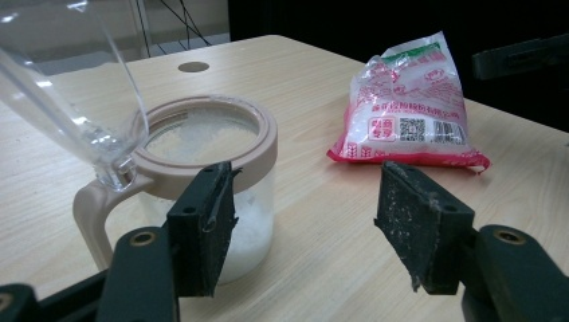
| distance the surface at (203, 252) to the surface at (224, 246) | 0.6 inches |
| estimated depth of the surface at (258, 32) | 55.1 inches |
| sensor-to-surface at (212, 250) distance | 2.9 inches |
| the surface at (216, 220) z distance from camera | 3.1 inches |
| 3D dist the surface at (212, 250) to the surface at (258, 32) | 58.1 inches |
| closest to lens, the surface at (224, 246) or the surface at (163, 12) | the surface at (224, 246) |
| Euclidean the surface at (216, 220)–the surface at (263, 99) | 12.8 inches |
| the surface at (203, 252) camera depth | 2.8 inches |
